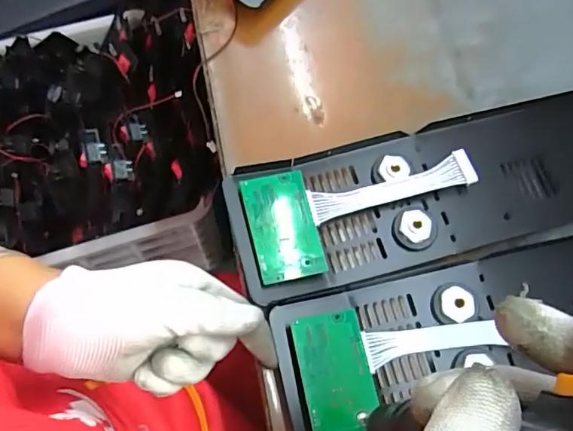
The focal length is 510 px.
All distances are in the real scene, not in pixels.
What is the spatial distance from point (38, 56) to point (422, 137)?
0.822 m

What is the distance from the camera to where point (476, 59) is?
42.6 centimetres

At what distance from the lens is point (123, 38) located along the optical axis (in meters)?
0.879

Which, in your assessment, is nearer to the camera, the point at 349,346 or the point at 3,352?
the point at 3,352

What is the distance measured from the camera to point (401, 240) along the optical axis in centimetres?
35.3

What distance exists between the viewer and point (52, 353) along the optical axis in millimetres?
265

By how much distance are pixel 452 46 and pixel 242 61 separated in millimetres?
176

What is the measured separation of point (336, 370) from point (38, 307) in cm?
17.3

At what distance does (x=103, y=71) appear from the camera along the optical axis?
85.4 cm

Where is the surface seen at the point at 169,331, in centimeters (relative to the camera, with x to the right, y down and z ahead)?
(-6.4, 6.4, 27.6)

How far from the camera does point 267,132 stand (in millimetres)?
398

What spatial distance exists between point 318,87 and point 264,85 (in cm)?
4.6

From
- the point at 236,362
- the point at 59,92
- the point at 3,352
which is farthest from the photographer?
the point at 59,92

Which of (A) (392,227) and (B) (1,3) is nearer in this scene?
(A) (392,227)

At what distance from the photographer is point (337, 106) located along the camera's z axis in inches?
16.36

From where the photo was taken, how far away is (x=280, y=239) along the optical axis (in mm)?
338

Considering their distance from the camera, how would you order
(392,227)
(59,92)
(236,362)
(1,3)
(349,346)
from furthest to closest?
1. (1,3)
2. (59,92)
3. (236,362)
4. (392,227)
5. (349,346)

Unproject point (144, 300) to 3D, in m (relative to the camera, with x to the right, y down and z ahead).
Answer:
(-0.078, 0.046, 0.276)

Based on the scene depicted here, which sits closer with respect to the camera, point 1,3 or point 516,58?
point 516,58

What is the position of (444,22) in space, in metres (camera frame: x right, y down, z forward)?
(0.133, -0.163, 0.433)

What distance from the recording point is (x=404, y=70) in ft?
1.395

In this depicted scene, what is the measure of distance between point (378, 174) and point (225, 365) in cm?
23.5

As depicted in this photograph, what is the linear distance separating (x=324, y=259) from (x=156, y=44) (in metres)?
0.650
